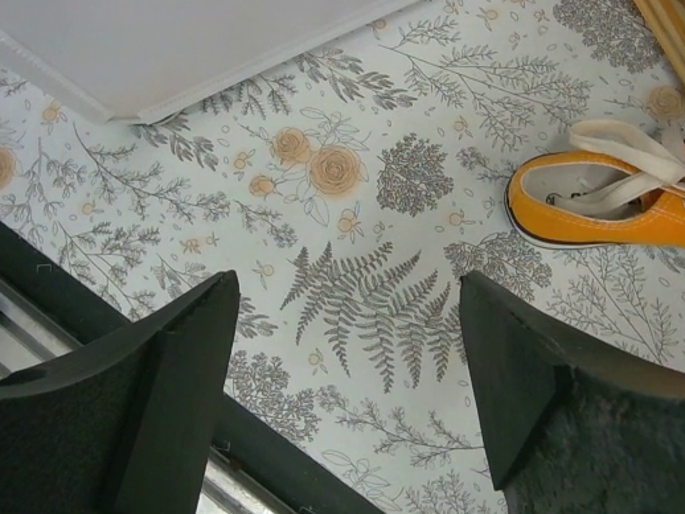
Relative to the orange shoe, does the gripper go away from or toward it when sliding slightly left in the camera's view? Away from
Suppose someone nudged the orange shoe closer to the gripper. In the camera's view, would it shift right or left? Left
